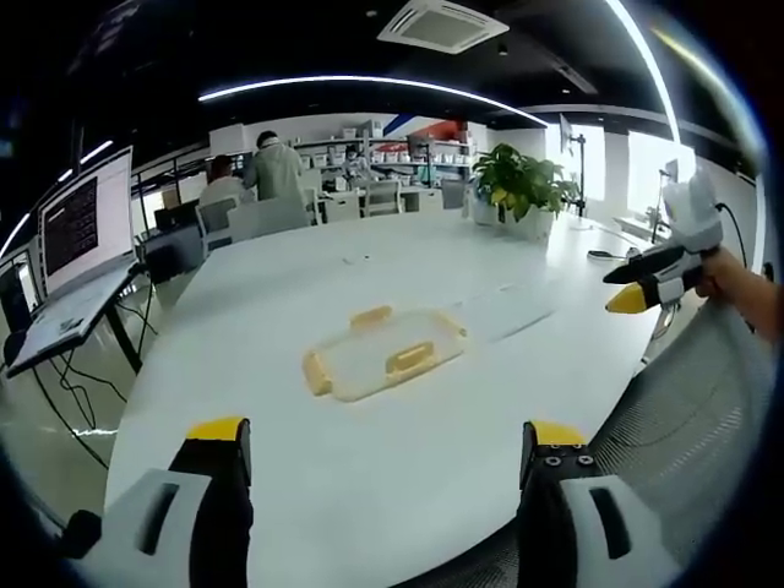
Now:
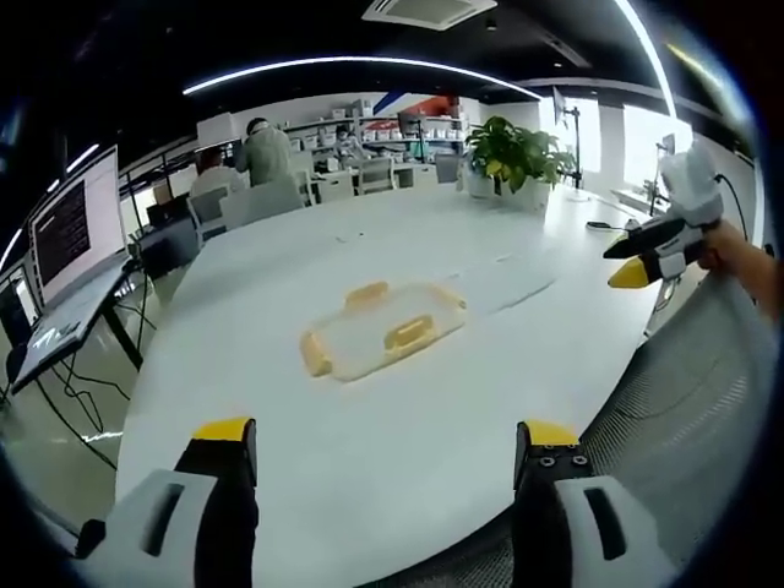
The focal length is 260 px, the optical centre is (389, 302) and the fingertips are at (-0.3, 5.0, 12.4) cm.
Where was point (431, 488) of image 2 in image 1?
[432, 505]
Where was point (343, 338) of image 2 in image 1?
[346, 359]
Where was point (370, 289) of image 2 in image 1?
[374, 313]
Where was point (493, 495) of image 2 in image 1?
[495, 509]
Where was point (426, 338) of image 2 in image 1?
[426, 364]
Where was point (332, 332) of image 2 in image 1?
[335, 353]
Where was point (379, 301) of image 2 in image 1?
[382, 325]
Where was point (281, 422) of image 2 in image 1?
[281, 435]
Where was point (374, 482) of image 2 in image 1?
[373, 498]
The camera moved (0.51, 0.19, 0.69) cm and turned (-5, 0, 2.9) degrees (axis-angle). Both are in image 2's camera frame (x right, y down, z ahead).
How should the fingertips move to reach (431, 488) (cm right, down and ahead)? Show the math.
Match in image 1: (432, 505)
Lens distortion: too large to triangulate
Estimated depth ≈ 15.2 cm
Right of the camera ≈ 3.1 cm
Down from the camera ≈ 13.5 cm
Offset = (right, down, depth) − fingertips = (3.1, 13.5, 15.2) − (-0.3, 5.0, 12.4) = (3.4, 8.5, 2.8) cm
Between the fingers? no
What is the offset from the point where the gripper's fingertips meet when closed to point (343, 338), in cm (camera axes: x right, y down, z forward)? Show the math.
Match in image 1: (346, 359)
Lens distortion: small
Corrected for the turn = (346, 359) rotated by (5, 0, -2.9) degrees = (349, 338)
Disparity in x = 349 − 343 = 6 px, too small to triangulate
Estimated depth ≈ 30.5 cm
Right of the camera = (x − centre x) × depth ÷ focal length = (343 − 389) × 30.5 ÷ 260 = -5.4 cm
Down from the camera = (y − centre y) × depth ÷ focal length = (338 − 302) × 30.5 ÷ 260 = 4.2 cm
Offset = (right, down, depth) − fingertips = (-5.4, 4.2, 30.5) − (-0.3, 5.0, 12.4) = (-5.1, -0.8, 18.1) cm
Between the fingers? no
